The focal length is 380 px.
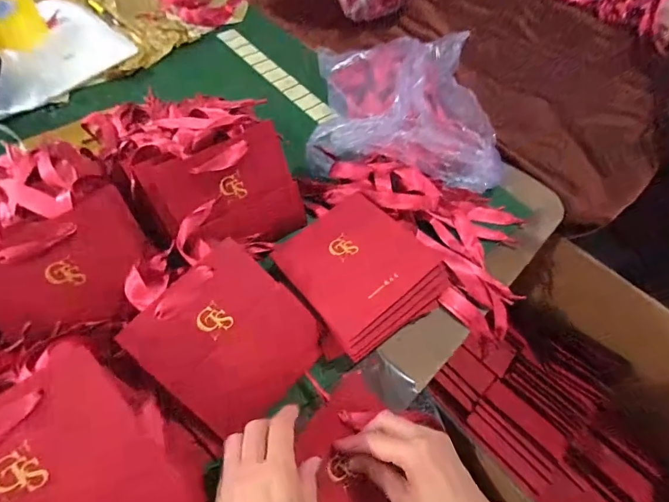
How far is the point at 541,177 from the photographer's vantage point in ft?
1.788

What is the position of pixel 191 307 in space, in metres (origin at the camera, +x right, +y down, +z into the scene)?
(-0.136, 0.054, 0.361)

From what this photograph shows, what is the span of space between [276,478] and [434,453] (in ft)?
0.427

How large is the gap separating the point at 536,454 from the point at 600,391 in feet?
0.540

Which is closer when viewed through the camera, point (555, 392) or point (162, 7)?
point (555, 392)

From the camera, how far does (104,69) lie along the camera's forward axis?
0.632 meters

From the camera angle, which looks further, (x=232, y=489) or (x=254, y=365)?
(x=254, y=365)

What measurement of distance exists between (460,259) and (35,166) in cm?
48.0

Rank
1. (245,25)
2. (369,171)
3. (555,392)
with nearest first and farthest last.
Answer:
(369,171) < (555,392) < (245,25)

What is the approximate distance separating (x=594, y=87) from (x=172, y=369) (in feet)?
2.681

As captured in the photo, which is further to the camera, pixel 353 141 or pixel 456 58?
pixel 456 58

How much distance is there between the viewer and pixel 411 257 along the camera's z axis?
433 millimetres

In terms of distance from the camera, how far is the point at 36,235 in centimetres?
36.0

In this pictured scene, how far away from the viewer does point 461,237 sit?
49.1 centimetres

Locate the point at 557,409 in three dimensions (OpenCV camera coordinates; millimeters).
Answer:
(372, 265, 635)

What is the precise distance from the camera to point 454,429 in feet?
1.535

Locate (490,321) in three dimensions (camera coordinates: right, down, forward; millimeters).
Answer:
(183, 83, 447)

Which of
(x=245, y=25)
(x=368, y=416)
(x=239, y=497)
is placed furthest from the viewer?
(x=245, y=25)

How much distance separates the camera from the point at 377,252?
0.441 m

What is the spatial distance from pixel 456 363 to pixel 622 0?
88.6 cm

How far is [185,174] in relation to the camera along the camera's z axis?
40.4 cm

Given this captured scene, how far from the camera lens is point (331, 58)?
2.120 feet

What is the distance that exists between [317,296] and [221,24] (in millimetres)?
613
